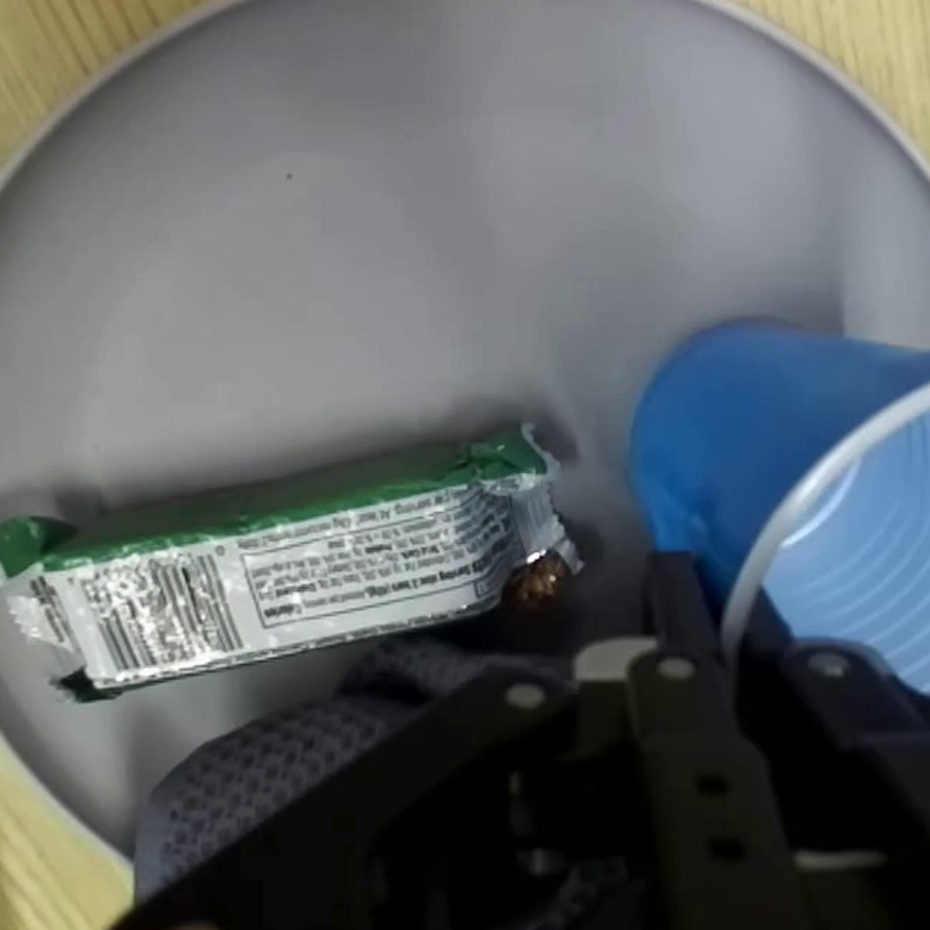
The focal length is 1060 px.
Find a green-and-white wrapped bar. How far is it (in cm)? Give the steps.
Location: (278, 557)
Opposite edges: (13, 619), (551, 499)
Span in the image = √((551 - 13)² + (619 - 499)²) = 551 px
True span ≈ 13.2 cm
Distance = focal length · true span / span in the image = 1060 · 13.2 / 551 = 25.4 cm
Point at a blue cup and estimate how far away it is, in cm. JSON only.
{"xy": [768, 418], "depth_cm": 17.0}
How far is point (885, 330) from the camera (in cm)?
24.8
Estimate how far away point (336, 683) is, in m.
0.282
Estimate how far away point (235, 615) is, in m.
0.245
